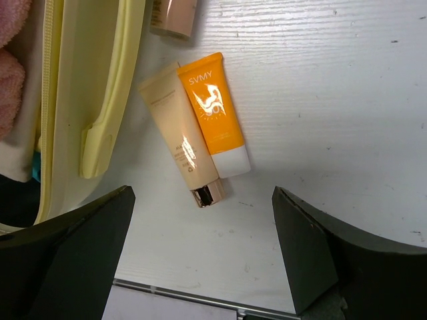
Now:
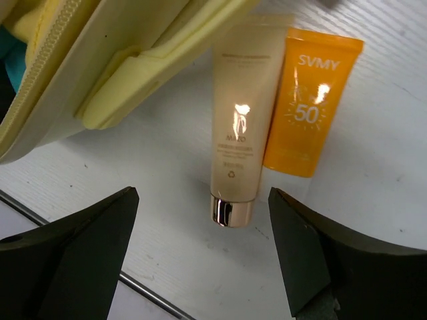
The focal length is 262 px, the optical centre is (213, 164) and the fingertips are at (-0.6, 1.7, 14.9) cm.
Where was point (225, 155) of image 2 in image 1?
[181, 160]
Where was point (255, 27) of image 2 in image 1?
[160, 79]
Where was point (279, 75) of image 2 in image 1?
[187, 96]
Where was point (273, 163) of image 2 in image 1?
[214, 149]
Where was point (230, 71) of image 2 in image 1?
[159, 110]
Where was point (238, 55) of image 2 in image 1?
[159, 99]
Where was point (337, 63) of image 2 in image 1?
[210, 72]
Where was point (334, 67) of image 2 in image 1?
[210, 75]
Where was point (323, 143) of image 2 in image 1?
[236, 120]
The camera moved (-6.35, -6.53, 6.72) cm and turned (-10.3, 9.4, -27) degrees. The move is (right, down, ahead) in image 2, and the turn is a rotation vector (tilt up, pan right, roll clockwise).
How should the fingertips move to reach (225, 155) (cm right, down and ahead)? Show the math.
In image 1: (181, 160)
Lens distortion: small
Corrected for the turn = (181, 160) rotated by (10.3, -9.4, 27) degrees = (153, 88)
Parallax in x = 153 - 225 = -72 px
Pixels from centre = 153 - 213 = -60 px
Depth = (focal length · move right - pixels from centre · move ahead) / parallax = (262 · (-6.35) - (-60) · 6.72) / (-72) = (-1663.7 - (-403.2)) / (-72) = -1260.5 / (-72) = 17.5 cm
Right of the camera = (x - centre x) · depth / focal length = (225 - 213) · 17.5 / 262 = 0.8 cm
Down from the camera = (y - centre y) · depth / focal length = (155 - 164) · 17.5 / 262 = -0.6 cm
From the fingertips = (right, down, depth) - fingertips = (0.8, -0.6, 17.5) - (-0.6, 1.7, 14.9) = (1.4, -2.3, 2.6) cm
Is that point where the fingertips would close? no
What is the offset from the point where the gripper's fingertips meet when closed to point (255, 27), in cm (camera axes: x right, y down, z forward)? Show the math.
In image 1: (160, 79)
Lens distortion: small
Corrected for the turn = (160, 79) rotated by (10.3, -9.4, 27) degrees = (171, -8)
Parallax in x = 171 - 255 = -84 px
Pixels from centre = 171 - 213 = -42 px
Depth = (focal length · move right - pixels from centre · move ahead) / parallax = (262 · (-6.35) - (-42) · 6.72) / (-84) = (-1663.7 - (-282.24)) / (-84) = -1381.46 / (-84) = 16.4 cm
Right of the camera = (x - centre x) · depth / focal length = (255 - 213) · 16.4 / 262 = 2.6 cm
Down from the camera = (y - centre y) · depth / focal length = (27 - 164) · 16.4 / 262 = -8.6 cm
From the fingertips = (right, down, depth) - fingertips = (2.6, -8.6, 16.4) - (-0.6, 1.7, 14.9) = (3.2, -10.3, 1.5) cm
Is that point where the fingertips would close? no
